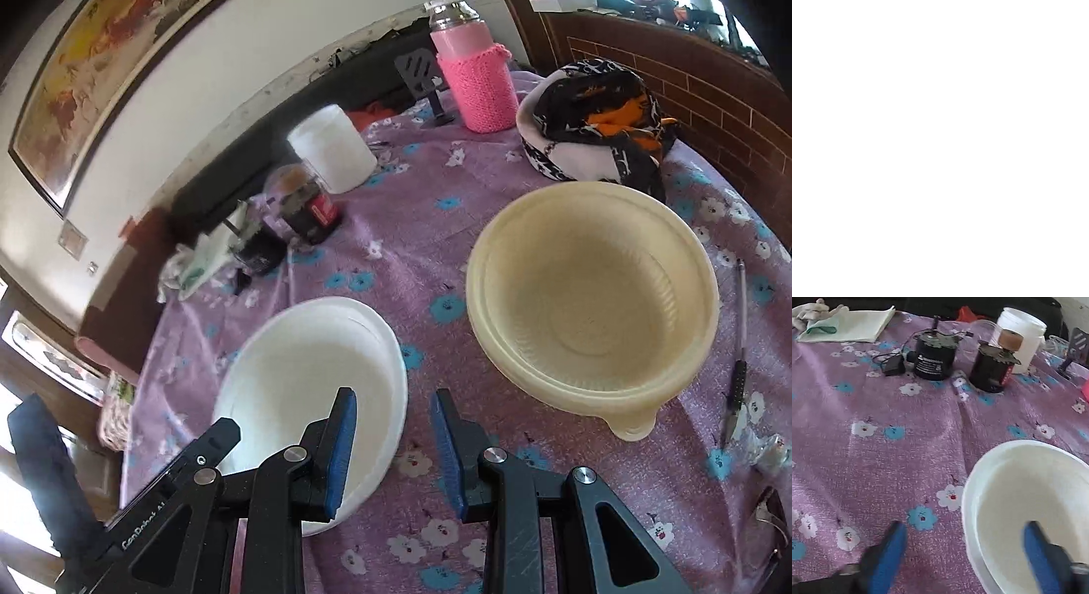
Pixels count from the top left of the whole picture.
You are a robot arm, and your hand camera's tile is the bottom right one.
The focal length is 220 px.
What distance separates the white jar at (1031, 344) from the camera? A rough figure will do. Reply in plain English. -> Seen from the camera, the white jar at (1031, 344) lies at a depth of 34 cm.
What distance separates the folded cloth at (846, 324) from the camera? A rough figure will do. Reply in plain English. -> Seen from the camera, the folded cloth at (846, 324) lies at a depth of 40 cm.
What distance separates the white bowl at (1046, 511) from the camera? A rough figure will do. Reply in plain English. -> Seen from the camera, the white bowl at (1046, 511) lies at a depth of 18 cm.
What distance separates the surface at (1038, 480) from the camera? A rough figure will do. Reply in plain English. -> Seen from the camera, the surface at (1038, 480) lies at a depth of 18 cm.
What distance separates the surface at (1053, 315) from the camera? A rough figure will do. Reply in plain English. -> Seen from the camera, the surface at (1053, 315) lies at a depth of 114 cm.
